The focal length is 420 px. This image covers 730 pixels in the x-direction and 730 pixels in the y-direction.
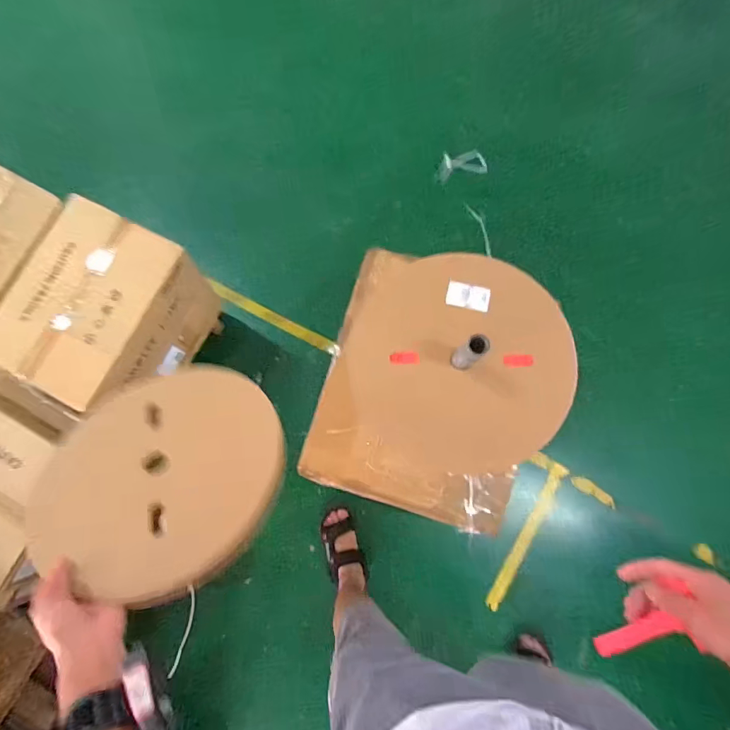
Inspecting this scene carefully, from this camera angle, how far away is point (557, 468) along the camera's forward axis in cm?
130.4

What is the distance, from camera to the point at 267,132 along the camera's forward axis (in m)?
1.42

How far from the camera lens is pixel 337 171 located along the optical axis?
4.803 ft

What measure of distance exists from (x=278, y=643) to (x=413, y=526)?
54.6 cm

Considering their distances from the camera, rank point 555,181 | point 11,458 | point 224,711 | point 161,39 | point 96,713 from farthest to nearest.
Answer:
point 555,181, point 161,39, point 224,711, point 11,458, point 96,713

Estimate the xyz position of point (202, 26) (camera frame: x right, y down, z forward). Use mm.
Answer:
(-494, -1008, 1312)

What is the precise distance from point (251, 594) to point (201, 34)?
170.3cm

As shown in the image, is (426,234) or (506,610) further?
(426,234)

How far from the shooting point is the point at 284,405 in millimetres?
1328

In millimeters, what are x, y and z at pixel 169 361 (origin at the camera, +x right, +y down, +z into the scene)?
(-520, -7, 1081)

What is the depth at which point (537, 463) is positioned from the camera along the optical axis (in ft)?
4.24

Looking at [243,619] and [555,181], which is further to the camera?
[555,181]

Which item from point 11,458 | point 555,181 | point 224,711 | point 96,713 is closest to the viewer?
point 96,713

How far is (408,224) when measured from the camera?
58.44 inches

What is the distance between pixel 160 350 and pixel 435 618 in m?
1.06

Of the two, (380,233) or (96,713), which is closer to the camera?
(96,713)

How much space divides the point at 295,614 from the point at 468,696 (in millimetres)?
865

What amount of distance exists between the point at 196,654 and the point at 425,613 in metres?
0.67

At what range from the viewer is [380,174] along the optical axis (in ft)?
4.86

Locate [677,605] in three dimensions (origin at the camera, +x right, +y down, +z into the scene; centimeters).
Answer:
(32.0, 25.0, 45.0)

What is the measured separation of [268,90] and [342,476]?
1.22 m

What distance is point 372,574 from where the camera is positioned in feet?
3.87

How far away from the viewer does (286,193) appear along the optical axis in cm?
146.9
